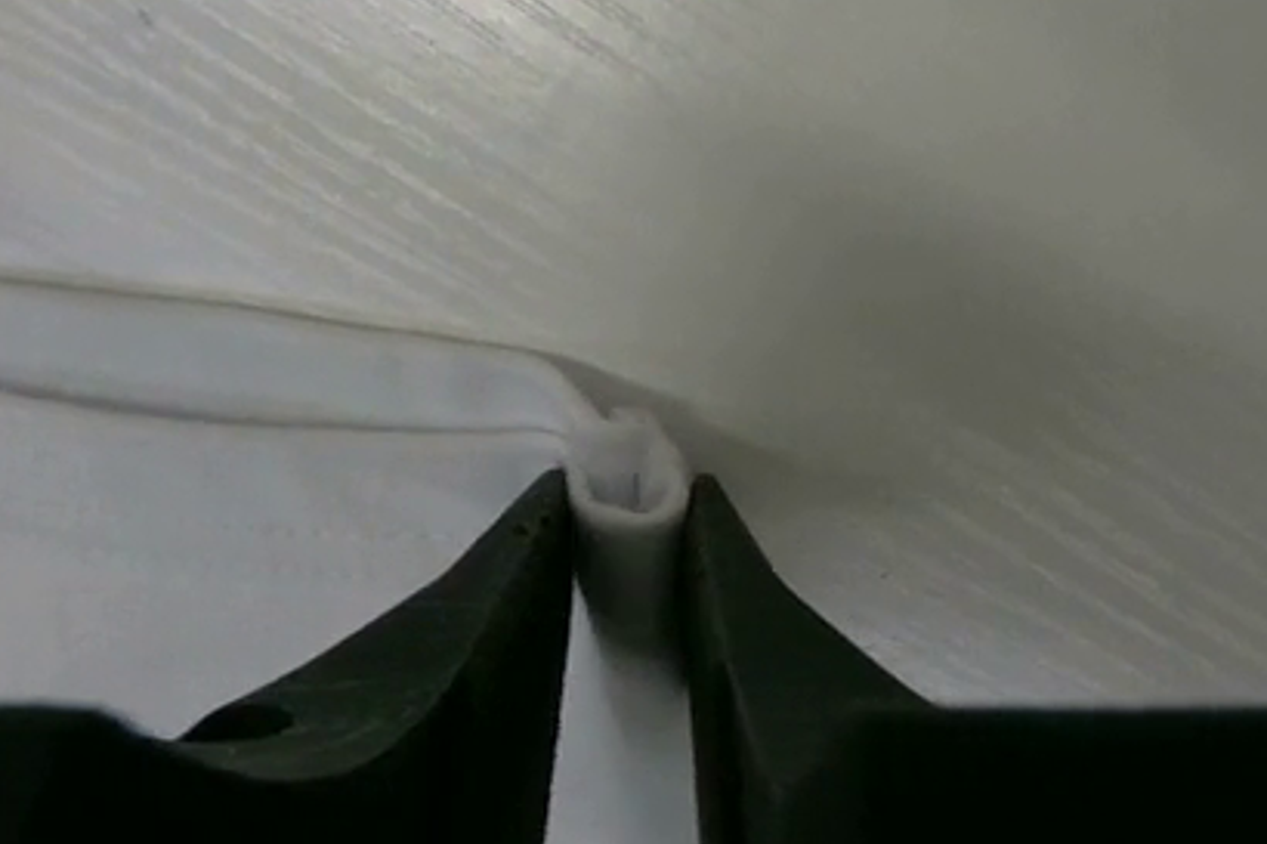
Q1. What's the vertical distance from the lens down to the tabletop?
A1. 14 centimetres

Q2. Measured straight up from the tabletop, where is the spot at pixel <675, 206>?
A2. 0 centimetres

